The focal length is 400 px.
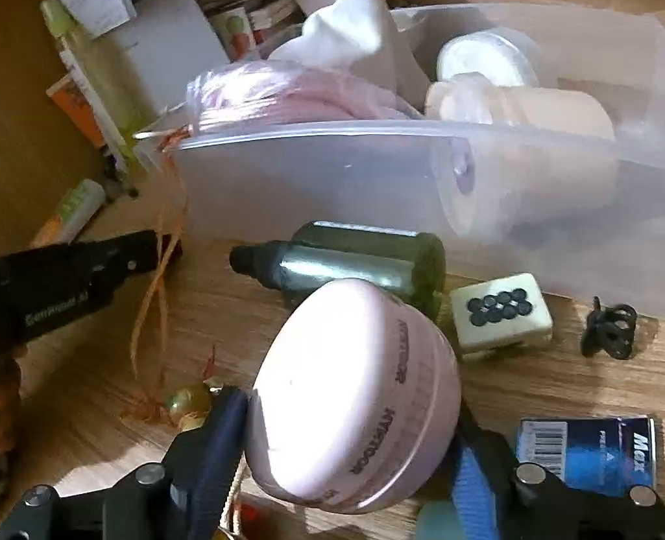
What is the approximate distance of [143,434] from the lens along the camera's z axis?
6.38 inches

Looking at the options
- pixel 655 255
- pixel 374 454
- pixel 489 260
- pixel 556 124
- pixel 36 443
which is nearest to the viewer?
pixel 374 454

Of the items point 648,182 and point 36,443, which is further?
point 36,443

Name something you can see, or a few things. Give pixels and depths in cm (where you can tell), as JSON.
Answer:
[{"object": "mahjong tile", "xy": [503, 314], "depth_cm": 12.7}, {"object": "clear plastic bin", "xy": [473, 178]}, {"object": "dark green bottle", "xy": [363, 262], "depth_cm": 12.9}, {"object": "blue box", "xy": [590, 454], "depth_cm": 9.3}, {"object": "round pink tin", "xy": [353, 395], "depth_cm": 7.5}, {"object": "black clip", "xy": [610, 330], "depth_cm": 11.1}]

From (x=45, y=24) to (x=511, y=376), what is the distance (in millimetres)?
535

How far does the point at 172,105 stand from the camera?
34.3cm

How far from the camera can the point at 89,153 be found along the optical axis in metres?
0.398

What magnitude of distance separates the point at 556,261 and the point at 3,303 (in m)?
0.213

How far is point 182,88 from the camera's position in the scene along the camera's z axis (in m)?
0.321

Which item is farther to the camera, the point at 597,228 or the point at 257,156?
the point at 257,156

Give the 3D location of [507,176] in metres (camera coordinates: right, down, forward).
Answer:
(0.052, -0.029, 0.110)

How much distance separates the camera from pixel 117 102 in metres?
0.324

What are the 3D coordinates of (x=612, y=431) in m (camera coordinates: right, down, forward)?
(0.087, 0.048, 0.094)

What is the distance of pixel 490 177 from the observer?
11.4cm

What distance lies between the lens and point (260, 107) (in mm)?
140

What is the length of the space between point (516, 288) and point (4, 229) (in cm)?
45.0

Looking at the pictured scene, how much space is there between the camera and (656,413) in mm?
96
